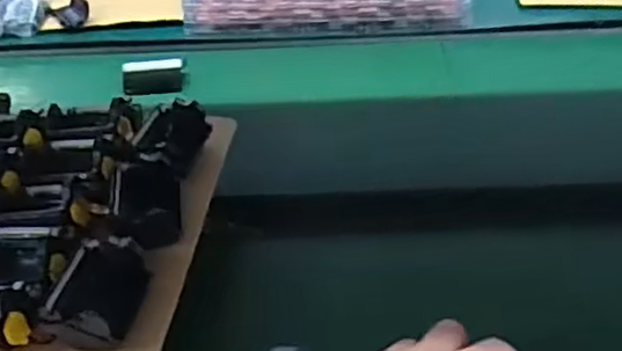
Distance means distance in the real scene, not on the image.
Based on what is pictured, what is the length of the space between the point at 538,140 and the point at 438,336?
406 mm

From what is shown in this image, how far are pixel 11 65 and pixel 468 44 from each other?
1.868 feet

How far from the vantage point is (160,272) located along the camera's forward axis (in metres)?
0.514

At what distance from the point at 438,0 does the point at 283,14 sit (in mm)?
195

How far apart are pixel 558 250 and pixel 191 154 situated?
15.49 inches

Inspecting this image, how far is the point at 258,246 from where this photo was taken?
0.779 meters

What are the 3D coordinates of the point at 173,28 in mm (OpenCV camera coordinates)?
(-182, -194, 940)

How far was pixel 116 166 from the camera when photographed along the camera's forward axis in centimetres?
56.9

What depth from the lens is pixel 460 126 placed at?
823 mm

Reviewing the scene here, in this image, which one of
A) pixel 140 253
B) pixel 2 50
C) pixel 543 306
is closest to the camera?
pixel 140 253

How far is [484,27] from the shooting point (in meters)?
0.922

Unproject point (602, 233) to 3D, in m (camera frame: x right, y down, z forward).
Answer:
(0.292, 0.058, 0.715)

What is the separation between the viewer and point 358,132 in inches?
32.96

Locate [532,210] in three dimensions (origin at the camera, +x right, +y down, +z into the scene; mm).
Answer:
(234, 37, 756)

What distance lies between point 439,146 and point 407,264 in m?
0.139

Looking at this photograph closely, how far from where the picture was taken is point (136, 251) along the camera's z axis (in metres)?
0.510

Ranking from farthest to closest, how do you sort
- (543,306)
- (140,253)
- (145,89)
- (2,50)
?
(2,50) > (145,89) > (543,306) > (140,253)

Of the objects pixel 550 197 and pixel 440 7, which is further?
pixel 440 7

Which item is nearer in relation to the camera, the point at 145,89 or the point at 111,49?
the point at 145,89

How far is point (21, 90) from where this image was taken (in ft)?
2.781

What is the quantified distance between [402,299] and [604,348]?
0.207 metres

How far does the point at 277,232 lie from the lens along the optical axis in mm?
785

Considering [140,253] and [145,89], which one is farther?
[145,89]
